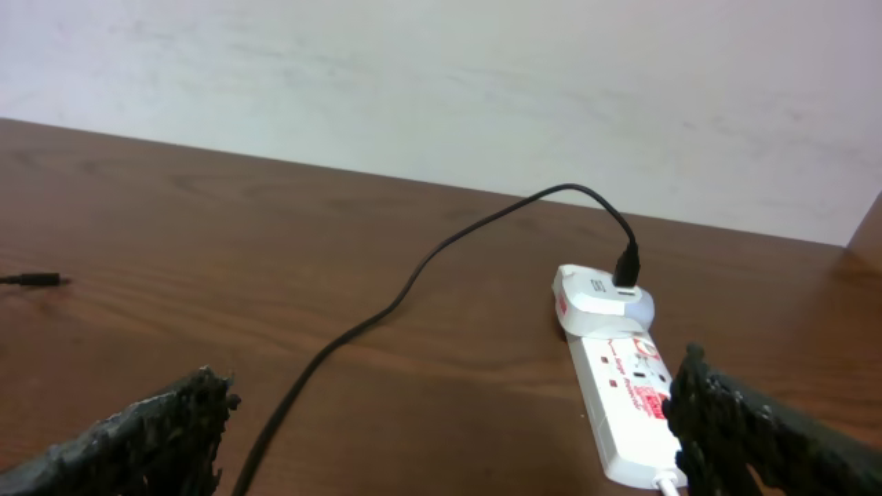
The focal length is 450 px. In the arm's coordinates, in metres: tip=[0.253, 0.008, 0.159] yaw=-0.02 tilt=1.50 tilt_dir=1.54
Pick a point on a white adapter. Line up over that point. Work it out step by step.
White adapter: pixel (600, 295)
Spot straight below the gripper: below the picture
Gap right in the picture ~ 0.133 m
Gap up in the picture ~ 0.210 m
Picture right, in the arm's axes = (cos(yaw), sin(yaw)) = (cos(-0.02), sin(-0.02)) = (1.000, -0.020)
Picture up, in the arm's axes = (-sin(yaw), cos(yaw)) = (0.020, 1.000)
Move = gap right * picture right + gap up * picture up = 0.133 * (1.000, -0.020) + 0.210 * (0.020, 1.000) = (0.137, 0.207) m
Goal = tip + move = (0.253, 0.008) + (0.137, 0.207) = (0.390, 0.215) m
Distance to move = sqrt(0.137**2 + 0.207**2) = 0.248 m
Lined up before the move (within 0.02 m)? 0.248 >= 0.02, so no
